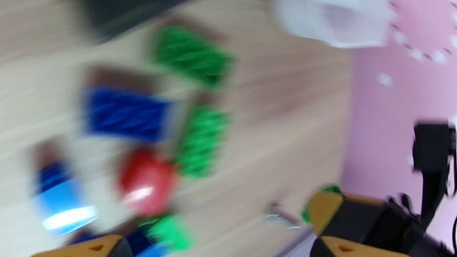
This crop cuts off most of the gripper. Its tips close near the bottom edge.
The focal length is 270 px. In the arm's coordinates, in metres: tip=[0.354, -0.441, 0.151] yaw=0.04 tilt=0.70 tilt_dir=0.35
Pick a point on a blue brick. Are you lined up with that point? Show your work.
Blue brick: pixel (129, 114)
Where the gripper would land if lowered straight down: (109, 146)
Offset right in the image: about 0.012 m
Offset up in the image: about 0.029 m
Image right, in the arm's axes = (cos(yaw), sin(yaw)) = (cos(0.04), sin(0.04)) = (0.999, 0.040)
Image up, in the arm's axes = (-sin(yaw), cos(yaw)) = (-0.040, 0.999)
Move = offset right * image right + offset up * image up = 0.012 * (0.999, 0.040) + 0.029 * (-0.040, 0.999) = (0.011, 0.029) m
Goal = tip + move = (0.354, -0.441) + (0.011, 0.029) = (0.365, -0.412) m
Distance to move = sqrt(0.011^2 + 0.029^2) = 0.031 m
Lined up (within 0.02 m)? 0.031 >= 0.02, so no
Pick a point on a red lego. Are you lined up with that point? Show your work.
Red lego: pixel (147, 182)
Where the gripper would land if lowered straight down: (109, 146)
Offset right in the image: about 0.016 m
Offset up in the image: about -0.022 m
Image right, in the arm's axes = (cos(yaw), sin(yaw)) = (cos(0.04), sin(0.04)) = (0.999, 0.040)
Image up, in the arm's axes = (-sin(yaw), cos(yaw)) = (-0.040, 0.999)
Move = offset right * image right + offset up * image up = 0.016 * (0.999, 0.040) + (-0.022) * (-0.040, 0.999) = (0.017, -0.021) m
Goal = tip + move = (0.354, -0.441) + (0.017, -0.021) = (0.371, -0.462) m
Distance to move = sqrt(0.017^2 + (-0.021)^2) = 0.027 m
Lined up (within 0.02 m)? 0.027 >= 0.02, so no
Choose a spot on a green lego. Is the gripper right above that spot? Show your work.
Green lego: pixel (182, 52)
Where the gripper would land if lowered straight down: (109, 146)
Offset right in the image: about 0.055 m
Offset up in the image: about 0.069 m
Image right, in the arm's axes = (cos(yaw), sin(yaw)) = (cos(0.04), sin(0.04)) = (0.999, 0.040)
Image up, in the arm's axes = (-sin(yaw), cos(yaw)) = (-0.040, 0.999)
Move = offset right * image right + offset up * image up = 0.055 * (0.999, 0.040) + 0.069 * (-0.040, 0.999) = (0.052, 0.071) m
Goal = tip + move = (0.354, -0.441) + (0.052, 0.071) = (0.406, -0.370) m
Distance to move = sqrt(0.052^2 + 0.071^2) = 0.088 m
Lined up (within 0.02 m)? 0.088 >= 0.02, so no
